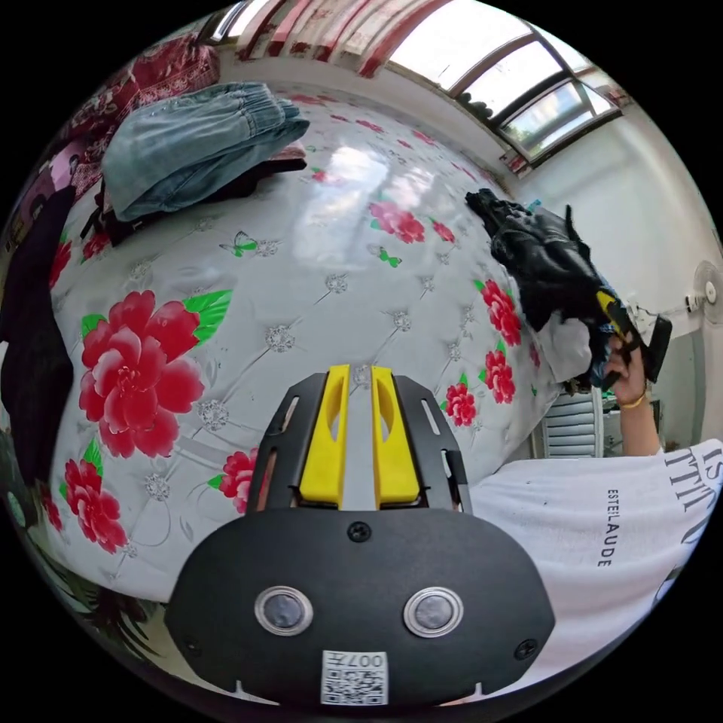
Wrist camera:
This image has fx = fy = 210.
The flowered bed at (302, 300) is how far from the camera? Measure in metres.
About 0.265 metres
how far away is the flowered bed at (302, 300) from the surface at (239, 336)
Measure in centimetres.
About 9.4 centimetres
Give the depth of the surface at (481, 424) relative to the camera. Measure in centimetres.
About 36.1 centimetres
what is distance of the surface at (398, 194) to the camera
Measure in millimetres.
About 442 millimetres
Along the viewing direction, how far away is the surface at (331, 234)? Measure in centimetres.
About 31.4 centimetres
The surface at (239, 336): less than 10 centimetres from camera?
No
